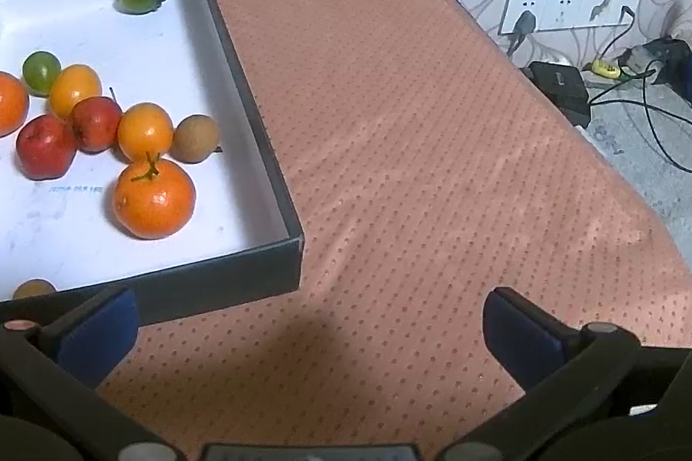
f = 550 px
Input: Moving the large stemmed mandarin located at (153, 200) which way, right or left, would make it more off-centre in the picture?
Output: Left.
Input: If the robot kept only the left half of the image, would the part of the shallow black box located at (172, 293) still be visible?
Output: Yes.
